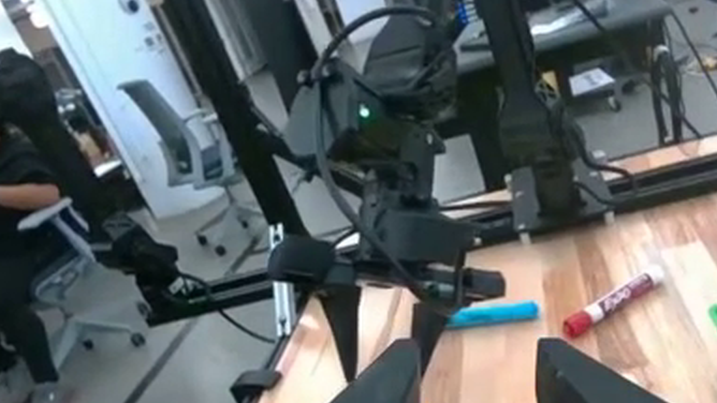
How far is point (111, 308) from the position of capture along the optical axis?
135.20 inches

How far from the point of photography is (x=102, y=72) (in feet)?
13.274

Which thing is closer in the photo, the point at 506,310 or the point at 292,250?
the point at 292,250

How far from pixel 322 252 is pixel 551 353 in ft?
1.169

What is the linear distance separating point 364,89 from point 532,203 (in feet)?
1.336

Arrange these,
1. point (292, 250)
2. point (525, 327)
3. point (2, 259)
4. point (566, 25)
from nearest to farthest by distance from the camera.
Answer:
point (292, 250) < point (525, 327) < point (566, 25) < point (2, 259)

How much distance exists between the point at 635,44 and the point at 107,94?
11.936ft

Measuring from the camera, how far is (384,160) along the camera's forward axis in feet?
1.520

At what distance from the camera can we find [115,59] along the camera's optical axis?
161.30 inches

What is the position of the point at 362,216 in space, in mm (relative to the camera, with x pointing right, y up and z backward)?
(4, -13, -485)

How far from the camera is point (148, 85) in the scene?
3.626m

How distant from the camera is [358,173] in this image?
18.63 inches

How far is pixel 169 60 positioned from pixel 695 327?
4248 mm

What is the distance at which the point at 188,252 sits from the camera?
3.797 m

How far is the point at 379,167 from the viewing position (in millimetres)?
471

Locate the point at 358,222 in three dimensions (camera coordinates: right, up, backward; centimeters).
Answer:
(0.1, -1.7, -47.4)

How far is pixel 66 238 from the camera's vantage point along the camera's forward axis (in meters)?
2.845

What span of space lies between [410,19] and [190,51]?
1.135ft

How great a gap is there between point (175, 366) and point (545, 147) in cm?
237.7

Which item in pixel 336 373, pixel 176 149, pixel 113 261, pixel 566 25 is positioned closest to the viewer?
pixel 336 373

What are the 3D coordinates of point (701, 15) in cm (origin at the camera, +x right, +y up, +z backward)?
(228.7, 124.0, -393.9)

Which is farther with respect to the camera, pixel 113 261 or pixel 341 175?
pixel 113 261

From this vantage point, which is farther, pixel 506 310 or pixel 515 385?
pixel 506 310
